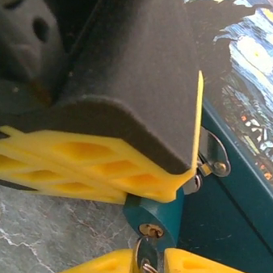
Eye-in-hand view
Q1. How far must you still advance to be level with the tiny teal padlock at 151,215?
A1. ~0.7 centimetres

Q2. Based on the hand-eye camera, up or down to aim at the tiny teal padlock at 151,215?
A2. up

